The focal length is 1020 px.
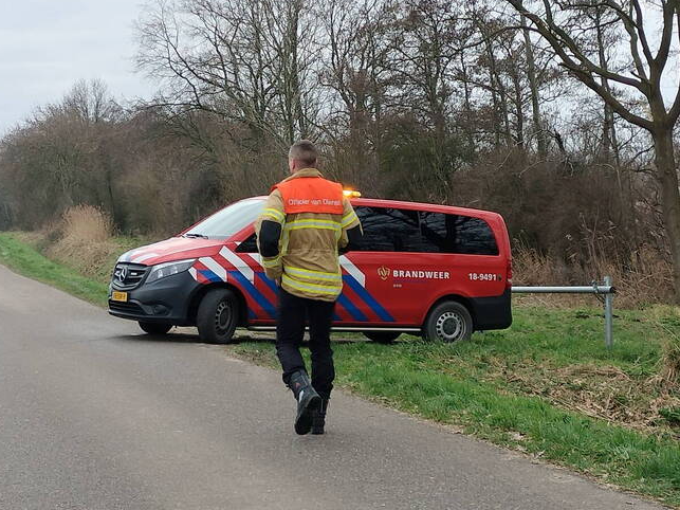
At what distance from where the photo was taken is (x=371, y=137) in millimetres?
30946

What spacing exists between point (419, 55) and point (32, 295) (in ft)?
45.3

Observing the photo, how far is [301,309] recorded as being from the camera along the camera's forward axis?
23.1ft

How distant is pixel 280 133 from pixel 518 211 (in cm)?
1246

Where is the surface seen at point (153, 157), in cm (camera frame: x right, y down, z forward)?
(-852, -448, 4644)

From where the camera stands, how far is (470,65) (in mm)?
29968

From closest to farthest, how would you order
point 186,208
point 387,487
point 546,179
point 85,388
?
point 387,487
point 85,388
point 546,179
point 186,208

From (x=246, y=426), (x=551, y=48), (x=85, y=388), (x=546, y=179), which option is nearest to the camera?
(x=246, y=426)

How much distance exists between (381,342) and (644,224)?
1710 centimetres

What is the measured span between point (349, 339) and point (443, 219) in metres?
2.28

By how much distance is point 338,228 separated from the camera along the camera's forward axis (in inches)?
280

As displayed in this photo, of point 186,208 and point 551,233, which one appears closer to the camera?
point 551,233

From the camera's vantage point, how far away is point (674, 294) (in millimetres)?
24006

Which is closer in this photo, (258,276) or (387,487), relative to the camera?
(387,487)

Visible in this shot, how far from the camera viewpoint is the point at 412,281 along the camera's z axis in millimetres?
12903

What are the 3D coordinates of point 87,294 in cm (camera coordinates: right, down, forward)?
(-524, 82, 2099)

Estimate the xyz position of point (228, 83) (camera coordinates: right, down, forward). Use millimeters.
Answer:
(-4596, -7109, 42053)

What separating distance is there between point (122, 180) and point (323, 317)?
50193 millimetres

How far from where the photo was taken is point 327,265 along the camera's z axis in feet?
23.0

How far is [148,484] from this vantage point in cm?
578

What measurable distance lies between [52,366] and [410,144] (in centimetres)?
2241

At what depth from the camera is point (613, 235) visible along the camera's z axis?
28799 mm

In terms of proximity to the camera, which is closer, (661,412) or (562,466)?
(562,466)
